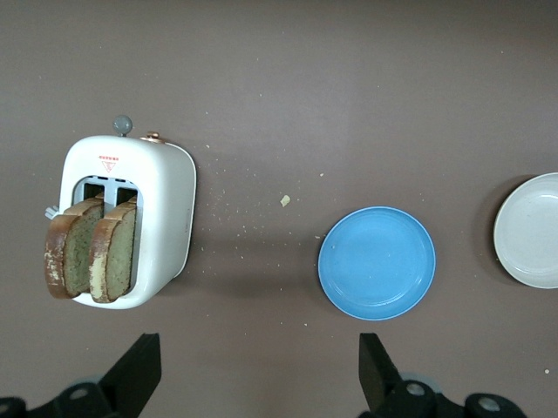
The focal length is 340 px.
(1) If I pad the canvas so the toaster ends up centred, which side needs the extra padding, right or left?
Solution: Left.
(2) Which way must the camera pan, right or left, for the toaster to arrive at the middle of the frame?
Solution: Left.
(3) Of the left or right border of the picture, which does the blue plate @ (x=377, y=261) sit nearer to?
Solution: Right.
